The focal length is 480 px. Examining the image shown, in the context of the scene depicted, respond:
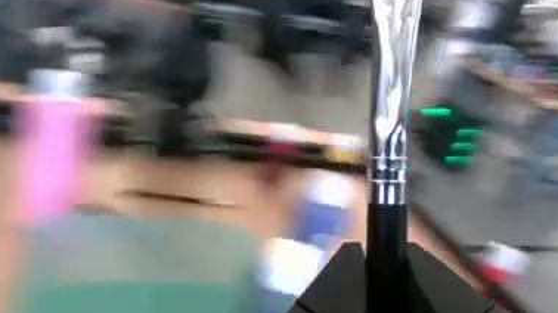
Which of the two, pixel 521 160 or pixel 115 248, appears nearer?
pixel 115 248

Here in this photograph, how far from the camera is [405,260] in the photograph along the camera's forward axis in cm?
9.0

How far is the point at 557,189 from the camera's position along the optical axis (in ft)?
11.113

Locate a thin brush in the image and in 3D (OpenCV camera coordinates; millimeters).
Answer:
(386, 84), at (20, -13, 88)

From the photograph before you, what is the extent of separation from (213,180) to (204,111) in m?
0.114

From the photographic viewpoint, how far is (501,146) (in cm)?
358.8

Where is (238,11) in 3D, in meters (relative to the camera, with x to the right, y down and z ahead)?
(-0.030, -0.114, 0.390)

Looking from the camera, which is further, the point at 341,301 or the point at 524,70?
the point at 524,70

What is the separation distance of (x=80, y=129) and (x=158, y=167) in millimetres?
240

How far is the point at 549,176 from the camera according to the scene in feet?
11.166

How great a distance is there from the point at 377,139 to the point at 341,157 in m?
0.655

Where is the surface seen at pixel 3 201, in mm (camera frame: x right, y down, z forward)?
(-290, 49, 545)

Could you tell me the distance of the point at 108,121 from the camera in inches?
29.89

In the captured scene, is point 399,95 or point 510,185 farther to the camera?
point 510,185

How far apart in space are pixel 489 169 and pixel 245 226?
3465 millimetres

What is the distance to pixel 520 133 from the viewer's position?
3.500 meters

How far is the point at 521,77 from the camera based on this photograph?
11.826 ft

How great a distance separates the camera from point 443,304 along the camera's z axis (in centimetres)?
7.1
